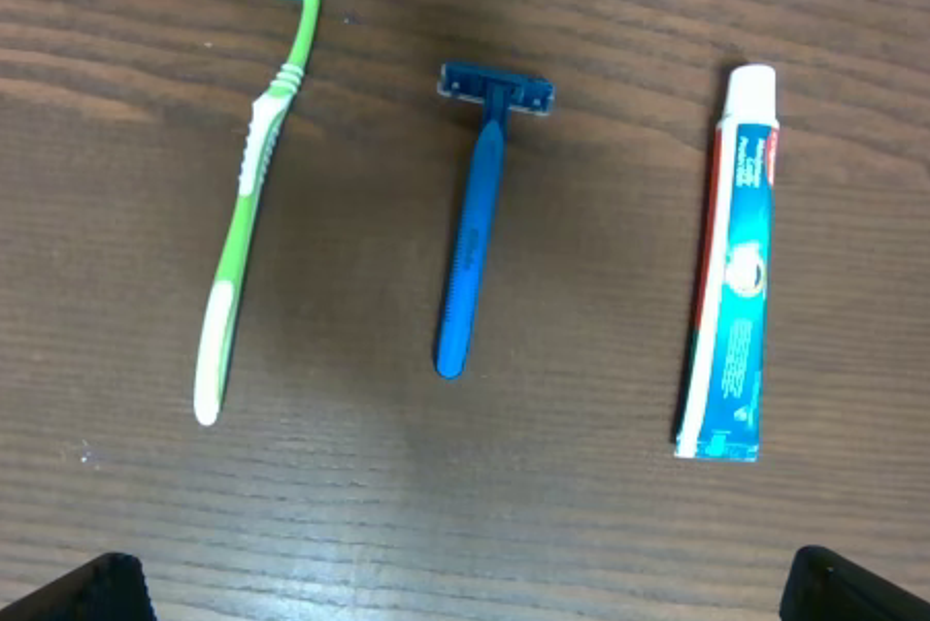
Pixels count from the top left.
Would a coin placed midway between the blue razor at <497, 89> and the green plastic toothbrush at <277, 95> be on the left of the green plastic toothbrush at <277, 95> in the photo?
no
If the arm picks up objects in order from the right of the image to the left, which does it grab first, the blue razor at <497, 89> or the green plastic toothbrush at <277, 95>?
the blue razor
